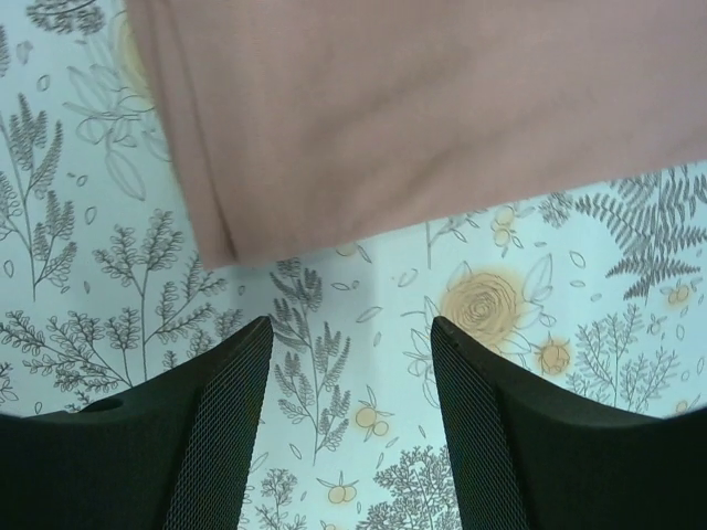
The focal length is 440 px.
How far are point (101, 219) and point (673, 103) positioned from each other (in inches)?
10.29

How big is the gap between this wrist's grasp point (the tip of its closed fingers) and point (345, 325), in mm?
52

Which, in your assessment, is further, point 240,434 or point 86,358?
point 86,358

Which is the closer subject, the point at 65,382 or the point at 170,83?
the point at 170,83

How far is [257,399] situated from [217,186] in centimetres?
8.8

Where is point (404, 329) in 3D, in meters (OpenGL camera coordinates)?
(0.024, -0.029, -0.208)

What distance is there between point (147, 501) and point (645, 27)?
25.2cm

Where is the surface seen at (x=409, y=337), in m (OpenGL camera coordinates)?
(0.027, -0.033, -0.210)

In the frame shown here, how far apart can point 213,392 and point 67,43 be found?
5.50 inches

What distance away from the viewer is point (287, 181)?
17.7 cm

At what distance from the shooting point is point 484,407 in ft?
0.283

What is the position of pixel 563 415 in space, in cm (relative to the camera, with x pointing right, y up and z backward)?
(3.3, -2.3, -6.7)

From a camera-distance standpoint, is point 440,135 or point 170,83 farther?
point 440,135

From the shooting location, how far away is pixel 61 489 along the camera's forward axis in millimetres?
49

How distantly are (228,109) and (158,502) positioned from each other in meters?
0.140

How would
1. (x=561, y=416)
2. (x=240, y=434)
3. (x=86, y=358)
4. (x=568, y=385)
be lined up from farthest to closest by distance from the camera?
(x=568, y=385) > (x=86, y=358) > (x=240, y=434) > (x=561, y=416)

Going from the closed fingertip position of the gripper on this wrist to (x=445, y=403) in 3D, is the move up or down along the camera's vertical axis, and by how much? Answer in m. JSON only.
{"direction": "down", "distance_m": 0.019}

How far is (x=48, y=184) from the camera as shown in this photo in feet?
0.523

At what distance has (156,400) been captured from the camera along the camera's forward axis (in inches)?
3.05

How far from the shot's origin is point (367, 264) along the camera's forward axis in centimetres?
19.5

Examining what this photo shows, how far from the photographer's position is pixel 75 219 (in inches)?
6.48

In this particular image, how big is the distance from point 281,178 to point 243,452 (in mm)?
106

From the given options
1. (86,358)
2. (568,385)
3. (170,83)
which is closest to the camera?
(170,83)

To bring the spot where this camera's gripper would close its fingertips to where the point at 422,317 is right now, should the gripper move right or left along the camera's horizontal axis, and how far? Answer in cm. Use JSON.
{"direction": "right", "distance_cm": 3.4}

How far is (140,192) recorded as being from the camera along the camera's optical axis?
0.167 metres

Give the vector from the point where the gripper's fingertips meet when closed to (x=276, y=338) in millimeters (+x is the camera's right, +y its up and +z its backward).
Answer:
(-33, -12, -47)

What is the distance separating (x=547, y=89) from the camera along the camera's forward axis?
0.190 m
